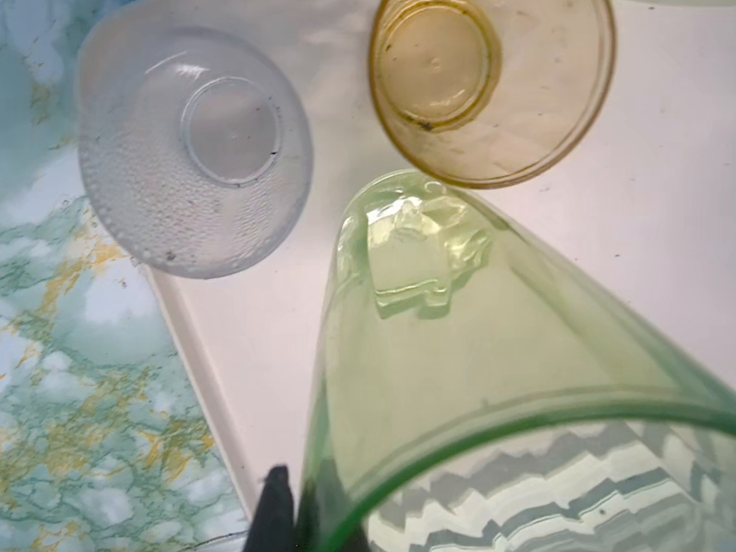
camera-to-point [486, 174] distance - 16.4 centimeters
point [690, 265] depth (from camera) - 26.8 centimeters
foreground pick, point [19, 384] vs point [164, 139] - point [164, 139]
proximity winner point [113, 114] vs point [609, 205] - point [113, 114]
point [242, 213] depth estimate - 15.6 centimeters
point [113, 114] ↔ point [164, 139] distance - 1.7 centimeters
distance between point [690, 265] and point [609, 205] - 5.0 centimeters
